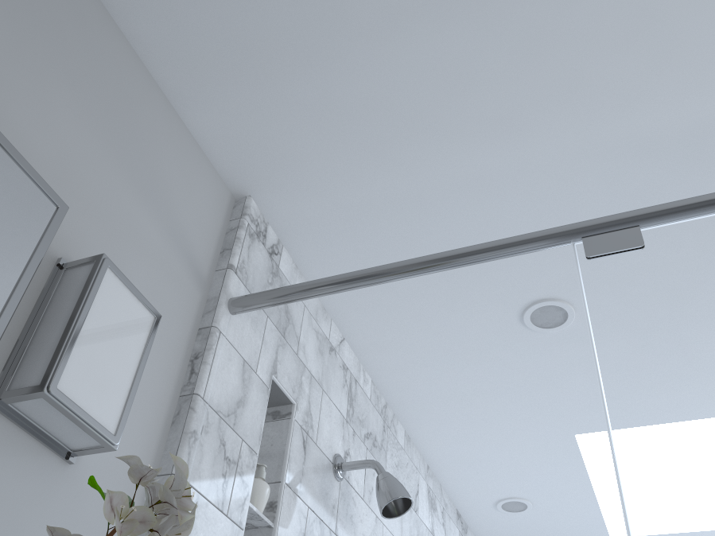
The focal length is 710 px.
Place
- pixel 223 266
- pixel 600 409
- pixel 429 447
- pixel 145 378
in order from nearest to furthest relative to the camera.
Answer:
1. pixel 145 378
2. pixel 223 266
3. pixel 600 409
4. pixel 429 447

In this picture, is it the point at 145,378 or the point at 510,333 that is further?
the point at 510,333

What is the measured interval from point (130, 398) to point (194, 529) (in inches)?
156

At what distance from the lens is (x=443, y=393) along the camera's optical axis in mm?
5798

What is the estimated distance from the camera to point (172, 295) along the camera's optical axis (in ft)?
4.55

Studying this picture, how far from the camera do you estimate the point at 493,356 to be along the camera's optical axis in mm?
5688

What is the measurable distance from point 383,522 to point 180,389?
4.21 meters

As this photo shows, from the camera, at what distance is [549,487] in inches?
218

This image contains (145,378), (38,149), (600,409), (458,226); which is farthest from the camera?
(600,409)

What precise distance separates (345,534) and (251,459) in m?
0.85

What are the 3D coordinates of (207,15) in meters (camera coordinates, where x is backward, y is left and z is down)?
(-1.37, 0.29, -0.49)

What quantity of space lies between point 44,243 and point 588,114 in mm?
1079

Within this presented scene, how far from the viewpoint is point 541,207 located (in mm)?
1673

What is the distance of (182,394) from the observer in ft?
4.40

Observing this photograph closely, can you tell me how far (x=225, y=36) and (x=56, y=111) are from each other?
384mm

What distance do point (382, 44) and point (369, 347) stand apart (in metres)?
4.77

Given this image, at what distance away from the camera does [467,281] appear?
586 cm

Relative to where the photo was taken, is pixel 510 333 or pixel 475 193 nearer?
pixel 475 193

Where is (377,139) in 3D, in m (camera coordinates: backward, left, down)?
(-1.56, -0.04, -0.28)

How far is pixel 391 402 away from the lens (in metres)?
5.93

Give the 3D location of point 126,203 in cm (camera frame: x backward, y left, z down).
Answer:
(-131, 43, -12)

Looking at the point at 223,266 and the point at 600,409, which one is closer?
the point at 223,266

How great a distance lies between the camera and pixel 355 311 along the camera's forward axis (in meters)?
6.12
